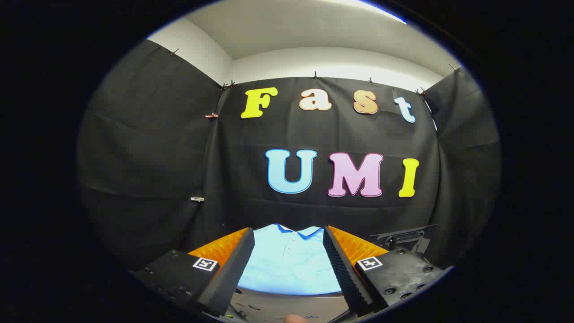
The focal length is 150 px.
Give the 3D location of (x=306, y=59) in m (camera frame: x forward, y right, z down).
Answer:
(1.162, 0.168, -1.338)

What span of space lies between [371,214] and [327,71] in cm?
148.9

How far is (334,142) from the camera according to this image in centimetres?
101.6

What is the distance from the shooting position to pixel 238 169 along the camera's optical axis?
115.0cm

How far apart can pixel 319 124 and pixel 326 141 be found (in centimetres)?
15.9

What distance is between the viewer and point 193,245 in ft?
3.06

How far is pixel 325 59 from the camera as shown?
3.683 feet

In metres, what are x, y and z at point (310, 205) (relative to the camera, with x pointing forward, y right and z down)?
(1.016, 0.137, 0.309)

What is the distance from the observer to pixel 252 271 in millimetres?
258

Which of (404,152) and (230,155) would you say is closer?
(404,152)

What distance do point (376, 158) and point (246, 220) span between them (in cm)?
116.1

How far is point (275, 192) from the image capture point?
3.534 ft

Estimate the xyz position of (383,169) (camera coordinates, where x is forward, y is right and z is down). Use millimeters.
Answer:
(930, 672, 15)

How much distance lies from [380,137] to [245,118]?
1114mm

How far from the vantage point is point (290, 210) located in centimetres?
104.4

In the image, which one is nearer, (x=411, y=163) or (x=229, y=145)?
(x=411, y=163)

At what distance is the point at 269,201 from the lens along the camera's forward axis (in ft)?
3.55

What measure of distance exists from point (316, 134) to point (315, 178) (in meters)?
0.37

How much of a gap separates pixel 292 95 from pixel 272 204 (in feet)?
3.40

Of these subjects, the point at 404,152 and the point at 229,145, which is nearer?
the point at 404,152

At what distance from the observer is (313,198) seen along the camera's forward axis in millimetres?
1016
